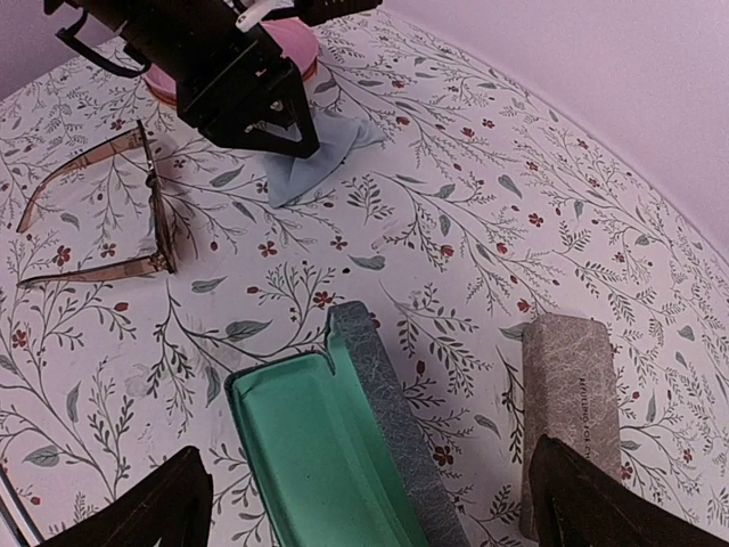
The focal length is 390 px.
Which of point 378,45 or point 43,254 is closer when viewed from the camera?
point 43,254

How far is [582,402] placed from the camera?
0.224 m

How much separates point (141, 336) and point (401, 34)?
527mm

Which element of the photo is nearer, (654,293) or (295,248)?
(295,248)

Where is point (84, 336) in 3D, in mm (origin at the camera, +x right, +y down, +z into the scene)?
(-201, 47, 225)

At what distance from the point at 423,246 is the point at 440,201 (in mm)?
56

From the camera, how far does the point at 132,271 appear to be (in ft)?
0.776

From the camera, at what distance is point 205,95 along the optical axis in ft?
0.600

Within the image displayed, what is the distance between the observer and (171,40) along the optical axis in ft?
0.545

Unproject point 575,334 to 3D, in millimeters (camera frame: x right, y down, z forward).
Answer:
(151, 46, 250)

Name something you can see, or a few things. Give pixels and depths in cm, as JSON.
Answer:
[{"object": "open green-lined case", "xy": [318, 445], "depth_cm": 21.9}]

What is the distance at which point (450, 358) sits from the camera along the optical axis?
0.867 ft

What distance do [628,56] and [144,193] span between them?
1.914 ft

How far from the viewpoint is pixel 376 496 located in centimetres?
20.4

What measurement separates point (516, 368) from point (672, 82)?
1.428 feet

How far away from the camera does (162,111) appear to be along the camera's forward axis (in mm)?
349

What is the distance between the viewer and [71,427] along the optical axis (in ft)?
0.629

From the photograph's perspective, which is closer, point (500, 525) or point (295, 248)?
point (500, 525)
